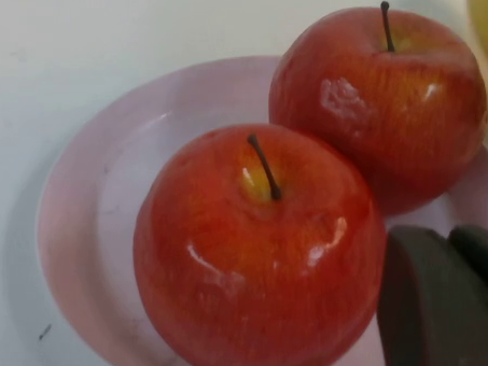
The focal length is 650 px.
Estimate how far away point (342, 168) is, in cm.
20.4
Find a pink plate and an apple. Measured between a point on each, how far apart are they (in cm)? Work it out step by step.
Pink plate: at (100, 179), depth ≈ 30.4 cm
Apple: at (386, 85), depth ≈ 22.2 cm
Offset across the image ≈ 11.4 cm
Depth offset = 30.4 - 22.2 = 8.2 cm
Distance = √(offset across the image² + depth offset²) = √(11.4² + 8.2²) = 14.0 cm
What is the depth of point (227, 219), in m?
0.18
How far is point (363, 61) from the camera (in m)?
0.23
